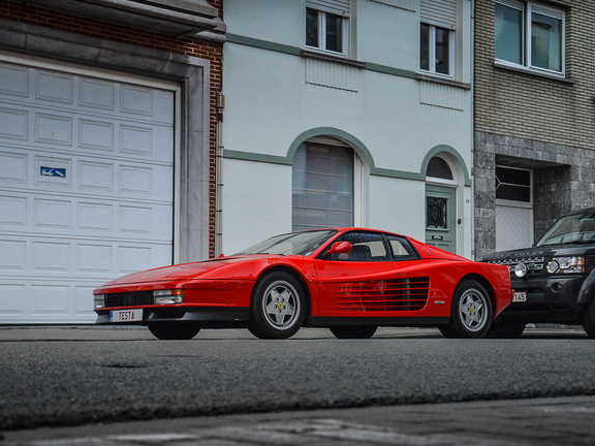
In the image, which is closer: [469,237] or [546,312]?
[546,312]

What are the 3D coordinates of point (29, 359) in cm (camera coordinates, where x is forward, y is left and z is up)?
(547, 167, -85)

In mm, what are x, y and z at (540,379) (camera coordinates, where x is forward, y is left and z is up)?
(4712, -1305, -839)

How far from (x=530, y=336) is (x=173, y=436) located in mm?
9801

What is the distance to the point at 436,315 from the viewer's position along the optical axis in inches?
377

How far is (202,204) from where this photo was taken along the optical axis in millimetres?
13545

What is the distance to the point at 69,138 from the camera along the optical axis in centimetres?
1263

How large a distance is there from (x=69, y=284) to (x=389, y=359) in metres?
7.79

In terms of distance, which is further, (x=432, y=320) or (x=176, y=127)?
(x=176, y=127)

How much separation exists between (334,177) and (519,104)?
479 cm

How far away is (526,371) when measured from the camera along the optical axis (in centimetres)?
518

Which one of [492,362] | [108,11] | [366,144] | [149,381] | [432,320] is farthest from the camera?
[366,144]

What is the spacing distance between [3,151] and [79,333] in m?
3.19

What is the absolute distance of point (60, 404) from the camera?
3386mm

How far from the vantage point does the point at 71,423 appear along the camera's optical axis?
121 inches

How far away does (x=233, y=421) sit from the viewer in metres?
3.20

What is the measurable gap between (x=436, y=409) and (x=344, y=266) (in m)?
5.53

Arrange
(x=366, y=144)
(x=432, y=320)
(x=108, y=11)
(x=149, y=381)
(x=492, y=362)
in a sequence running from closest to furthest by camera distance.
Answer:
1. (x=149, y=381)
2. (x=492, y=362)
3. (x=432, y=320)
4. (x=108, y=11)
5. (x=366, y=144)

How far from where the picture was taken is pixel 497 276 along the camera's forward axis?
1018cm

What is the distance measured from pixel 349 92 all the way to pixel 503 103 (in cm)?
394

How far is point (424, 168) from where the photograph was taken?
1669 centimetres

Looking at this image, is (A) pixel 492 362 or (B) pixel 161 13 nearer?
(A) pixel 492 362

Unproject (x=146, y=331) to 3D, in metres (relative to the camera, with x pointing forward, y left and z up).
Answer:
(11.65, 2.01, -1.45)
